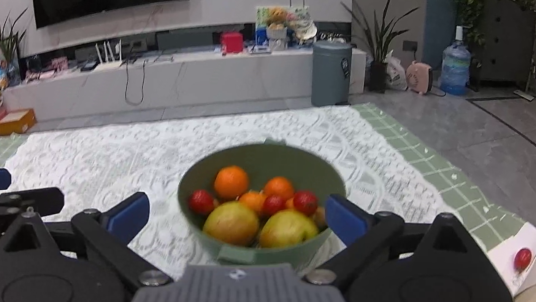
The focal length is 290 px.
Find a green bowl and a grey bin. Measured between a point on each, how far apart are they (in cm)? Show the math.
Green bowl: pixel (315, 172), depth: about 37.7 cm
Grey bin: pixel (331, 73), depth: about 164.9 cm
Offset across the image: about 60.3 cm
Depth offset = 164.9 - 37.7 = 127.2 cm
Distance = sqrt(offset across the image^2 + depth offset^2) = sqrt(60.3^2 + 127.2^2) = 140.8 cm
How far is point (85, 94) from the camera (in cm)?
179.9
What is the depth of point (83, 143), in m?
0.619
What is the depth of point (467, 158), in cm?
112.9
